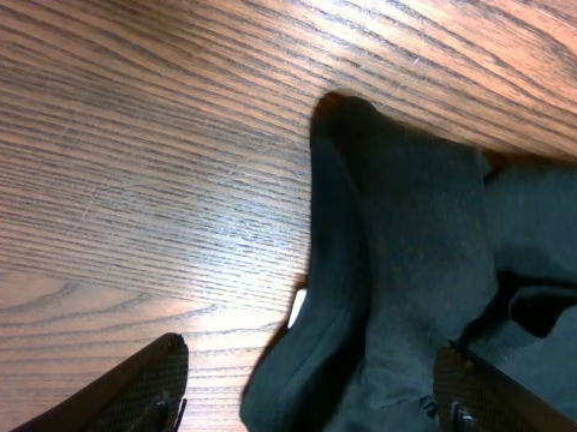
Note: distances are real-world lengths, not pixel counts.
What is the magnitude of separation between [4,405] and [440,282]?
0.765ft

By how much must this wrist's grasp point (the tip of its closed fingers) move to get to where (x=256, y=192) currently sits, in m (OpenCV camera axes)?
(-0.018, -0.044, 0.068)

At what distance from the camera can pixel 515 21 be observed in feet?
0.445

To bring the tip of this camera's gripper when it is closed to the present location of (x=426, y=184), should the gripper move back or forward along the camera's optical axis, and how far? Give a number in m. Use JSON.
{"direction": "forward", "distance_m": 0.049}

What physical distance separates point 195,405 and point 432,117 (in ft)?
0.665

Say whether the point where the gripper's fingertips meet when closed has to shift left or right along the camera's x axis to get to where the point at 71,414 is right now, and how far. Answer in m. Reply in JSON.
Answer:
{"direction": "left", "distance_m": 0.037}

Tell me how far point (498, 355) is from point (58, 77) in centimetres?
22.2

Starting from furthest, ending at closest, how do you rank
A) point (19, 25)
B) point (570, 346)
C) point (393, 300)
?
point (570, 346), point (393, 300), point (19, 25)

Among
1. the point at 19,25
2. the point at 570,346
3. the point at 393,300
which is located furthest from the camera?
the point at 570,346

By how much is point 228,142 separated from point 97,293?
0.314 feet

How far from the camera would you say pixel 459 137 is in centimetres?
15.7

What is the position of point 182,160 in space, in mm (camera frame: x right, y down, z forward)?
(-41, -22, 153)

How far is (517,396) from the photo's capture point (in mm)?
62

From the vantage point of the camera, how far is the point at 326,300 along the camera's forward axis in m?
0.186

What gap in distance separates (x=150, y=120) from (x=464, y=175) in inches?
4.64

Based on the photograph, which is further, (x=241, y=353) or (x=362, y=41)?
(x=241, y=353)

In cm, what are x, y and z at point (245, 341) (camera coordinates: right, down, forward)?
(-2.2, 6.6, 20.7)

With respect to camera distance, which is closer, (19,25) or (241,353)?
(19,25)

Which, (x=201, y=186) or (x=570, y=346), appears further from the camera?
(x=570, y=346)

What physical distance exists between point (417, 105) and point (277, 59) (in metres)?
0.057

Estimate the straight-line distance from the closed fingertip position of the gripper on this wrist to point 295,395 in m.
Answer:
0.137

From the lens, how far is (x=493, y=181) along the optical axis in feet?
0.541

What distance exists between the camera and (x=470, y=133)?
0.157 m

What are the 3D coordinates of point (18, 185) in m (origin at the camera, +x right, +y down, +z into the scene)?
(-0.102, -0.012, 0.153)

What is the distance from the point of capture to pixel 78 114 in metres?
0.142

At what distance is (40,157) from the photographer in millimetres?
149

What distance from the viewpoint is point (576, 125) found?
15.8cm
